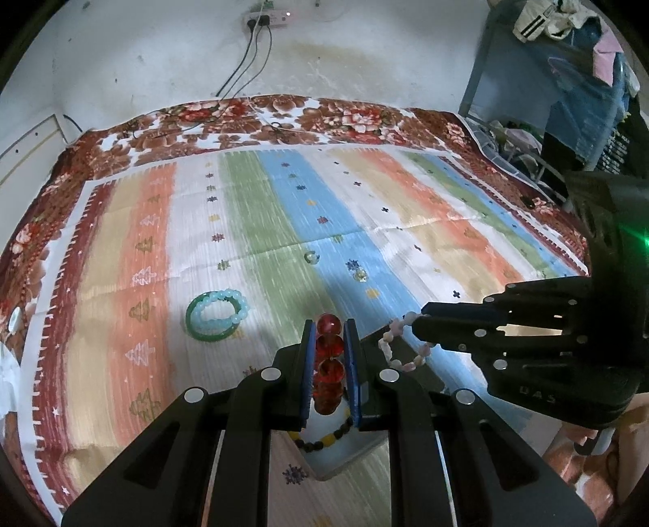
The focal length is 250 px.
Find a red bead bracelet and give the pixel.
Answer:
(329, 361)

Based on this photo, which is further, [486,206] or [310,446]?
[486,206]

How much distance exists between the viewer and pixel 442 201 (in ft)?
1.989

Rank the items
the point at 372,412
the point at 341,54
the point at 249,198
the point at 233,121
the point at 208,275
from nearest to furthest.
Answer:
the point at 372,412 < the point at 208,275 < the point at 249,198 < the point at 233,121 < the point at 341,54

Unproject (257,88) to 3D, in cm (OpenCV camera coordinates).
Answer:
(-30.3, -75.7, 82.0)

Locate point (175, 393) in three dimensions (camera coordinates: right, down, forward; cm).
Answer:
(-16.4, 13.4, 20.4)

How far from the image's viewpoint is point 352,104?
0.914 meters

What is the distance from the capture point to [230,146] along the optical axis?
2.060ft

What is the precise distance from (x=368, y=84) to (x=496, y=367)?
1.266m

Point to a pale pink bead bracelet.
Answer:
(400, 345)

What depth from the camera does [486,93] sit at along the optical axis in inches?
41.39

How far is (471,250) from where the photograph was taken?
1.550ft

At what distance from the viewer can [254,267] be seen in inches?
13.84

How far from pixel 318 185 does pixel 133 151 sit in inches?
24.98

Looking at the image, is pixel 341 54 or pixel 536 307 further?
pixel 341 54

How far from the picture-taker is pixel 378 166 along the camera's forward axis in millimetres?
683

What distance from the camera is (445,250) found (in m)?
0.456

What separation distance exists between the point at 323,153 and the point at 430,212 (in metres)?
0.356

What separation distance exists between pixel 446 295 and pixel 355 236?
0.185m
